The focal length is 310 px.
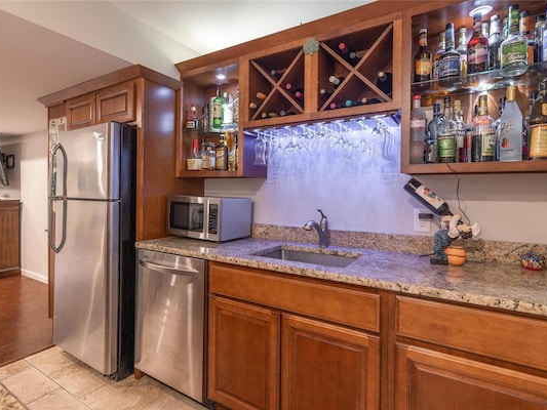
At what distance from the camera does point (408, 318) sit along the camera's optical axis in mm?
1195

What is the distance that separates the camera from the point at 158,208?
86.1 inches

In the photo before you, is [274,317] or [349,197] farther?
[349,197]

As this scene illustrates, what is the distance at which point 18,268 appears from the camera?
15.1 feet

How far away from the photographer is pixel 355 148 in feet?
6.43

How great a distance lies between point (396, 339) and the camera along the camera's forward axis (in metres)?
1.23

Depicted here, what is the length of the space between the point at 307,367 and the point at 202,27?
7.33 feet

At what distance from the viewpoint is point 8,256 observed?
4.48m

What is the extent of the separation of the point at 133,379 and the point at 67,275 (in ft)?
2.85

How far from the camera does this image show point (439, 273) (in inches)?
54.1

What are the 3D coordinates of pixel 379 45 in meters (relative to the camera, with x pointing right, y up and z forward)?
(0.55, 0.84, 1.64)

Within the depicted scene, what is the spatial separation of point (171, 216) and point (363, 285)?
1.48 meters

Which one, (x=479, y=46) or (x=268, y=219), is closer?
(x=479, y=46)

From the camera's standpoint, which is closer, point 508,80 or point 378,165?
point 508,80

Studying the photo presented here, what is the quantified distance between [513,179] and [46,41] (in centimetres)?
262

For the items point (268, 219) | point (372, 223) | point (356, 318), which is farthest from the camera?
point (268, 219)

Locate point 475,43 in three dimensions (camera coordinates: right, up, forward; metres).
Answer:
(0.95, 0.76, 1.48)

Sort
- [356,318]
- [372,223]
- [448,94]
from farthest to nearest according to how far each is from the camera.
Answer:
1. [372,223]
2. [448,94]
3. [356,318]

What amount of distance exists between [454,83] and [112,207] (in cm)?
204

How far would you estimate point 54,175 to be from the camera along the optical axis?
2.28 m

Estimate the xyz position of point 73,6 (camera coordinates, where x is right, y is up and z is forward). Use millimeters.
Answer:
(-1120, 1110, 1696)

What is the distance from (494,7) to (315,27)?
2.76 ft

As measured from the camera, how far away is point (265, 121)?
1.92 m
